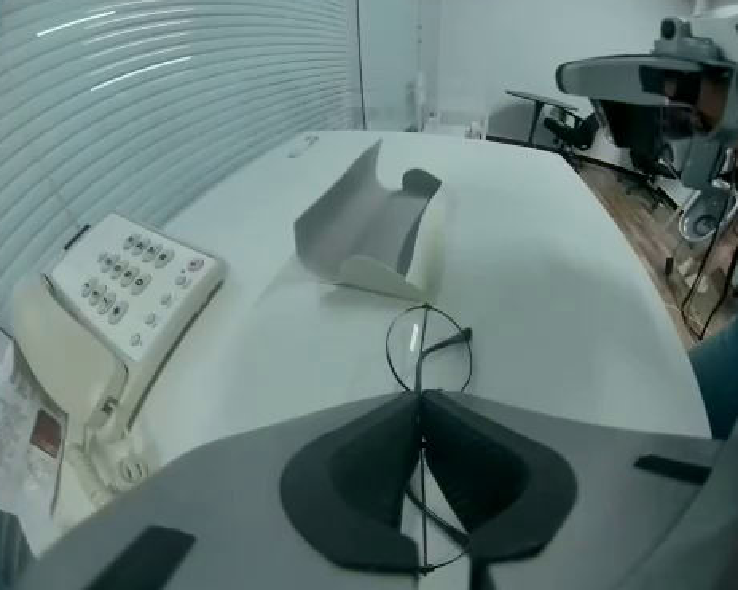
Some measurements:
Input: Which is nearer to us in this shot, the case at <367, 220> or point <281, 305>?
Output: point <281, 305>
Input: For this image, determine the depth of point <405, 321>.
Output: about 15.7 cm
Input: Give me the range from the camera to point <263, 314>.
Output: about 17.4 cm
